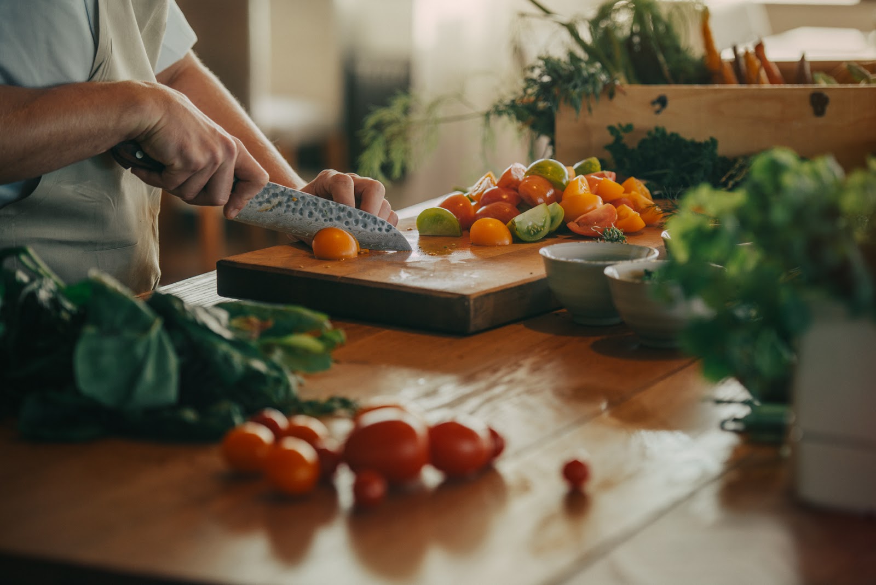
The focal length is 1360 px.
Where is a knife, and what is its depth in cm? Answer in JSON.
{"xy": [291, 208], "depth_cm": 141.3}
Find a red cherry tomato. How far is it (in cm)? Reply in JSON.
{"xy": [388, 444], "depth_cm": 91.4}
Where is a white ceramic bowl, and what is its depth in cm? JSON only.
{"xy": [588, 277], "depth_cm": 122.6}
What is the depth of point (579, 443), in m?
0.990
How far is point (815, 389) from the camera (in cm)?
89.8
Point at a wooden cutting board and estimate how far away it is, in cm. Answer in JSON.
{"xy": [405, 280], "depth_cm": 129.0}
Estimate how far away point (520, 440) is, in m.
0.994
